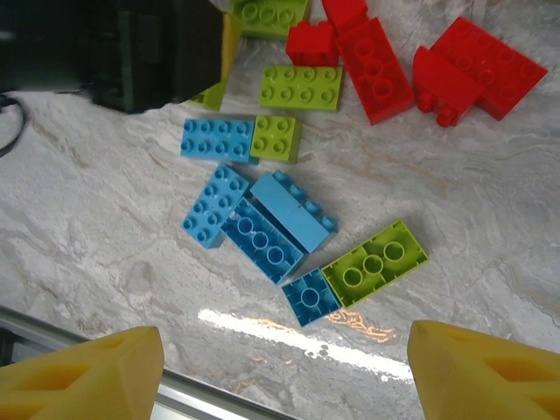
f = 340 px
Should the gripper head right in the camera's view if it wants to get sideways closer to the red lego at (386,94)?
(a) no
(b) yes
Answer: b
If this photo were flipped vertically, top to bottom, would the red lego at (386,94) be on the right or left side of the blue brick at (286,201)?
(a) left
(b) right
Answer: b
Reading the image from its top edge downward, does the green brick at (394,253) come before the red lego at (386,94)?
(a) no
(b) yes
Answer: a
